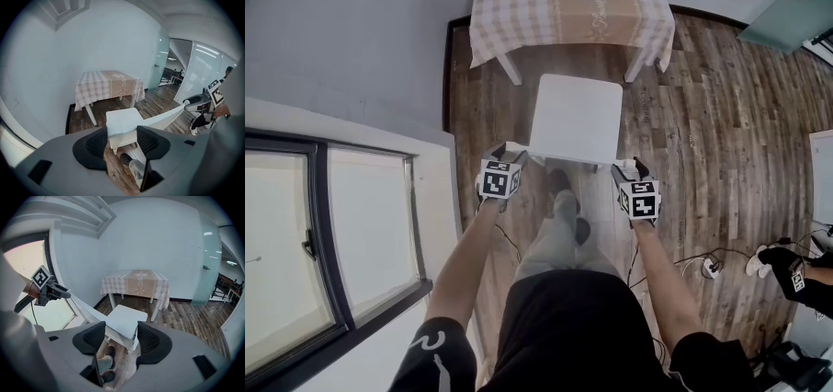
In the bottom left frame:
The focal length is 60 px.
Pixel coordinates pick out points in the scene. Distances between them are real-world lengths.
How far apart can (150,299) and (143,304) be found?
21.8 centimetres

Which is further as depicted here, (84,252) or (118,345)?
(84,252)

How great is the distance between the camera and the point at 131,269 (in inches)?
46.03

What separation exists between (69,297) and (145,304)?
1331 millimetres

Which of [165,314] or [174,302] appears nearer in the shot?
[165,314]

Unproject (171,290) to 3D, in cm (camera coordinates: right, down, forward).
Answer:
(110.5, -6.7, 106.0)

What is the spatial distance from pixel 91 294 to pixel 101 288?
48.6cm

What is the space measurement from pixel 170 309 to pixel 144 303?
1.972 ft

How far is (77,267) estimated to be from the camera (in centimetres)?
76.5

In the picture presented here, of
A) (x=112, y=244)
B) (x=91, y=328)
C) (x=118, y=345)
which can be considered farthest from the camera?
(x=112, y=244)

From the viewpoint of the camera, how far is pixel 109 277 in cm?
71.3

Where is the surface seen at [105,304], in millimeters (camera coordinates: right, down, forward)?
(-416, 291, 1397)

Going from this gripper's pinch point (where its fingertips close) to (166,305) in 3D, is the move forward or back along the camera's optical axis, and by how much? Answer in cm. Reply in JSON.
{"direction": "forward", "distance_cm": 41.6}

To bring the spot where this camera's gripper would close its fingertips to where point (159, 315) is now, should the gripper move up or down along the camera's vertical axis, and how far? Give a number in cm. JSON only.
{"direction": "down", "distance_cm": 38.1}

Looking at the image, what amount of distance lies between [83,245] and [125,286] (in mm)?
1081

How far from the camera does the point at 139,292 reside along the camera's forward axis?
661mm

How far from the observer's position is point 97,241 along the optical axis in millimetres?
1022

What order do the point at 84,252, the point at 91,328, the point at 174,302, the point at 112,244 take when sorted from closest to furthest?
the point at 91,328
the point at 84,252
the point at 112,244
the point at 174,302

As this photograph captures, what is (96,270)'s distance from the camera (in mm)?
1184

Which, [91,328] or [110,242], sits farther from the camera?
[110,242]

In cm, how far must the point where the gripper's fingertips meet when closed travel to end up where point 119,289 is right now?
64.8

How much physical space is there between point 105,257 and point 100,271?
35.7 centimetres

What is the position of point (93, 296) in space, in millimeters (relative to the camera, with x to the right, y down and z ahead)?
(-623, 77, 1183)

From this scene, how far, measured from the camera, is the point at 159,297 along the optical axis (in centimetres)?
59.9

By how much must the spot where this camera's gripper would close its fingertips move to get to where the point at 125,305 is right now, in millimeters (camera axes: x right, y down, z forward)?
(74, 246, 1184)

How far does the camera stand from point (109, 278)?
71.7 cm

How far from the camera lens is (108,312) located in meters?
1.173
